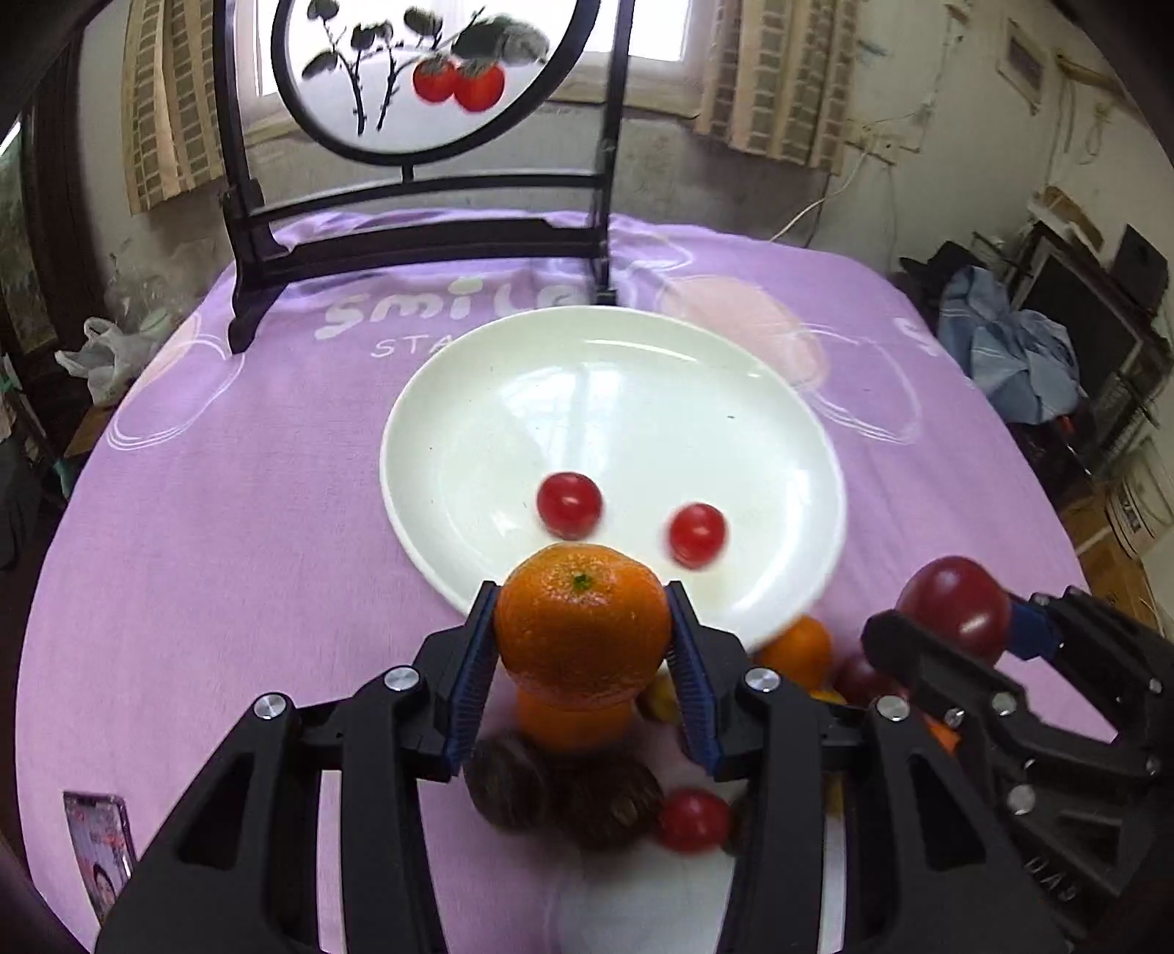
Q: Is the measured width of the orange mandarin below 7 centimetres? Answer in JSON.
A: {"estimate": true}
Q: Tell me if the orange mandarin is up or down from the white plate at pixel (x=513, y=366) in this photo. Answer in JSON.
A: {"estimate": "down"}
Q: The white plate at pixel (x=513, y=366) is where the orange mandarin needs to go. Does it have to move closer to the camera or farther from the camera? Answer in JSON.
A: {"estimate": "farther"}
